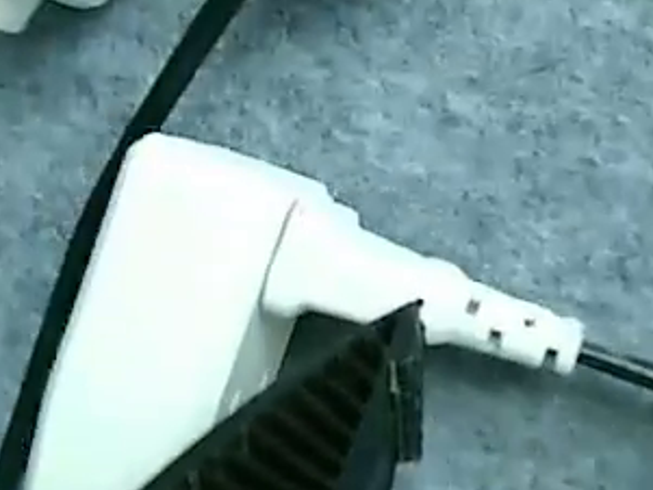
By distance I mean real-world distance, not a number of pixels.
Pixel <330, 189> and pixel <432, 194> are 18 millimeters apart.
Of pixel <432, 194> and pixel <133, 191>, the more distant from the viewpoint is pixel <432, 194>.
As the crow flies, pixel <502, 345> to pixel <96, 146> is 87 millimeters.
